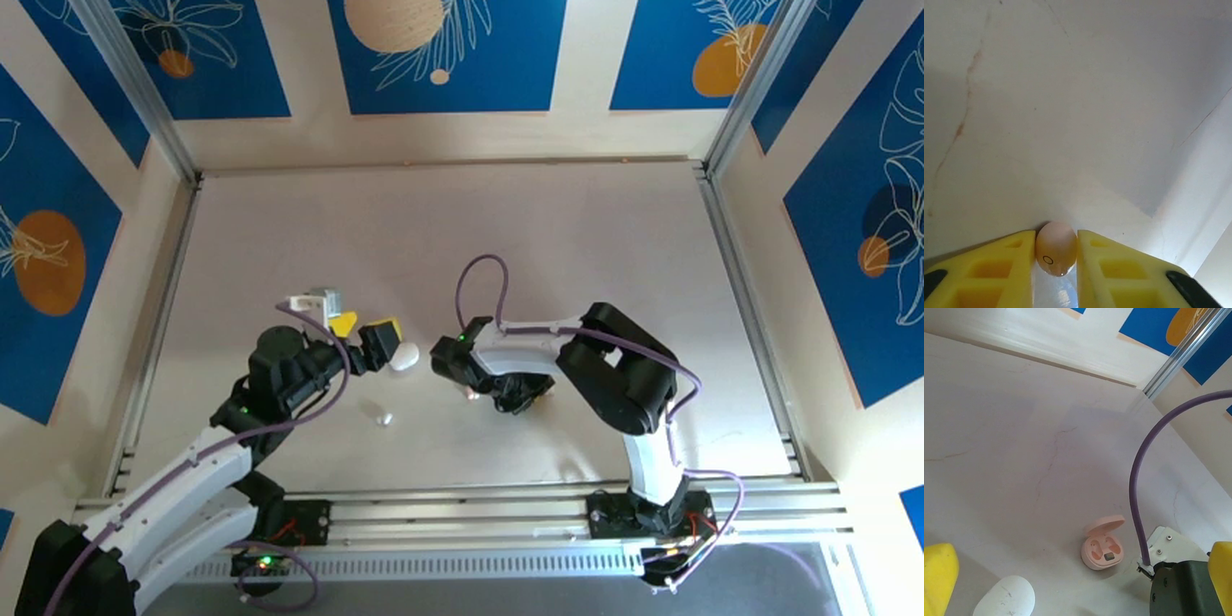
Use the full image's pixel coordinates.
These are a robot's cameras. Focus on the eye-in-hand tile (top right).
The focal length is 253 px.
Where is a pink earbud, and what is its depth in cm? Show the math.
Position in the image: (1055, 247)
Edge pixels: (1056, 221), (1056, 276)
Apparent span = 276 - 221 = 55 px
Real span ≈ 1.9 cm
Depth = focal length × real span / apparent span = 253 × 1.9 / 55 = 8.7 cm
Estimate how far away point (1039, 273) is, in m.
0.107
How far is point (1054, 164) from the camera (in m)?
0.082
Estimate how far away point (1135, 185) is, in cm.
12.5
